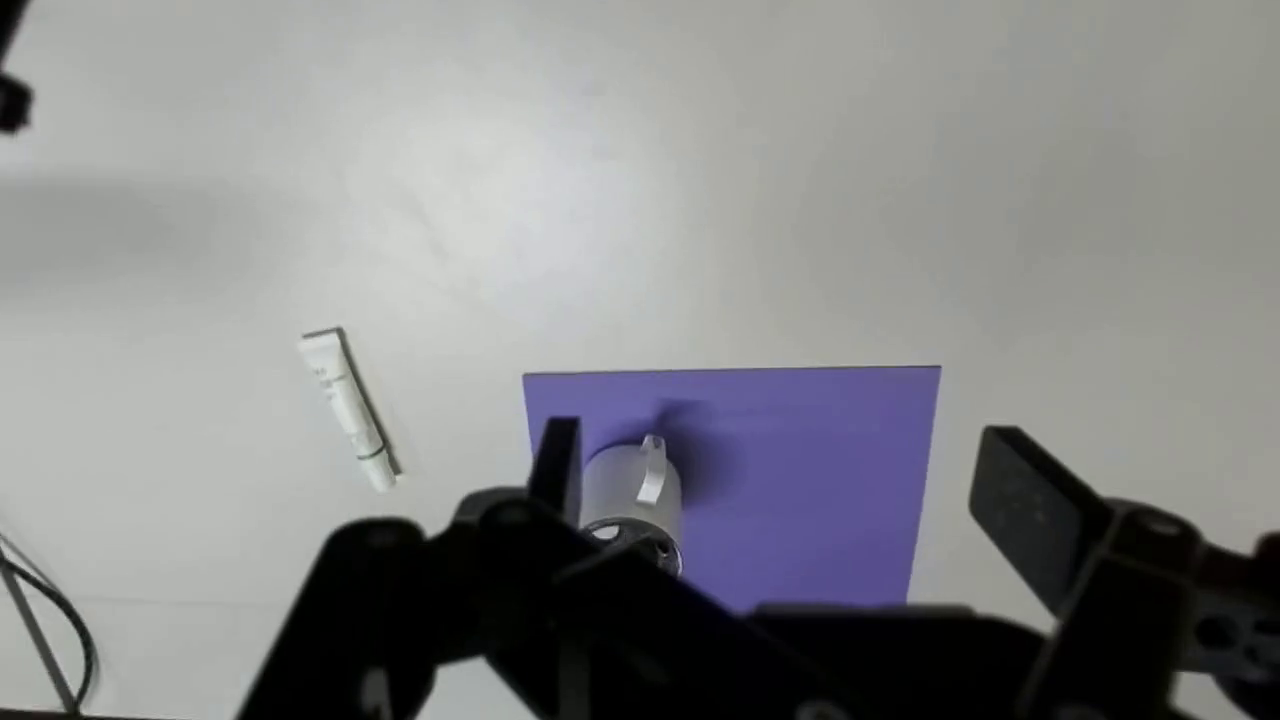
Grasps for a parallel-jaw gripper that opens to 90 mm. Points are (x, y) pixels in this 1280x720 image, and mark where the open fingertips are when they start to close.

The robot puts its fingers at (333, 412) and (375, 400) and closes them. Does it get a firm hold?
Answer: Yes

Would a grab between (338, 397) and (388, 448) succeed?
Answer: No

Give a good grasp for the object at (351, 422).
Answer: [[333, 432], [395, 413]]

